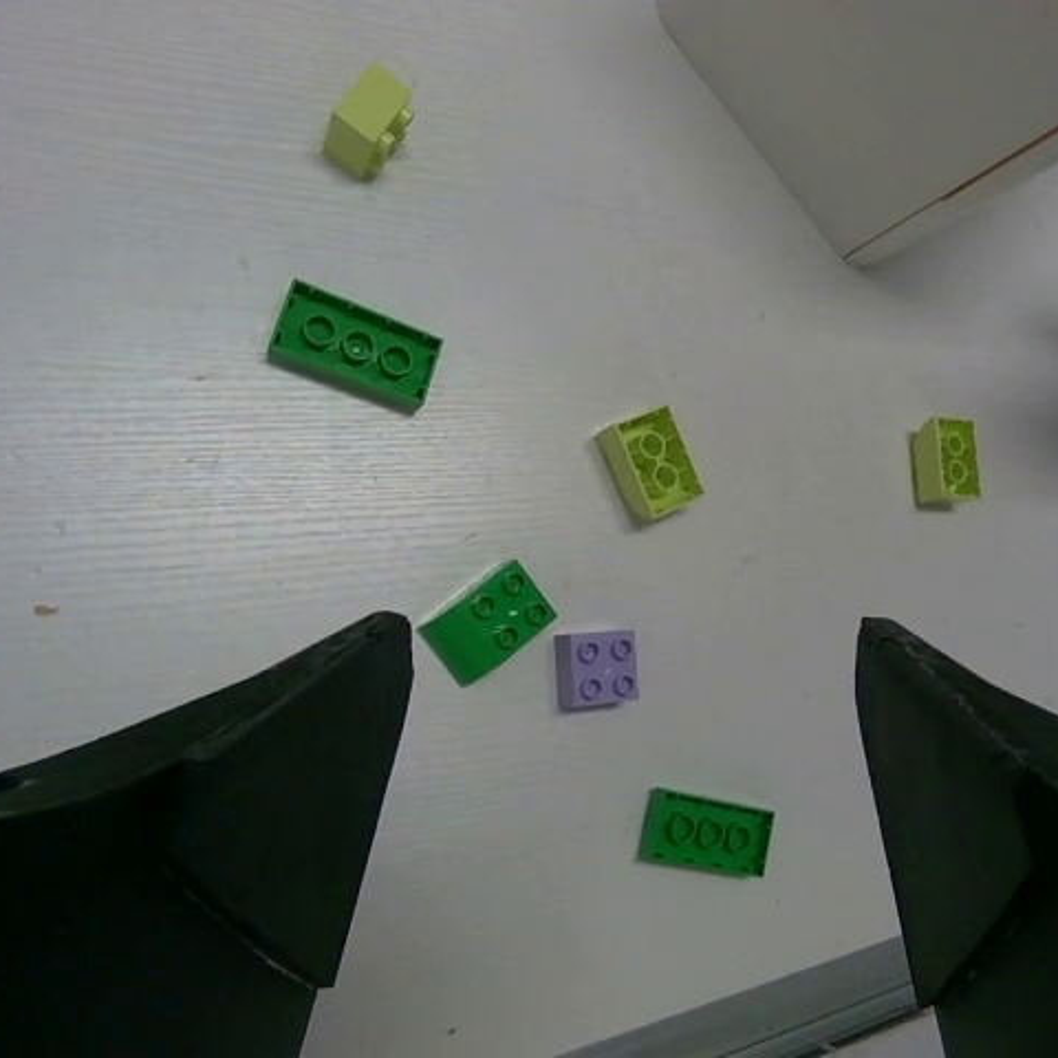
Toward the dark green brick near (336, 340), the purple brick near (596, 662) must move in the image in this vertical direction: up.
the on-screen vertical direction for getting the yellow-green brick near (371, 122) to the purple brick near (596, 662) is down
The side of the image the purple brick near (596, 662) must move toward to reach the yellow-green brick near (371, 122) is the left.
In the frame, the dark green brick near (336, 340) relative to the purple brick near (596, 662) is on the left.
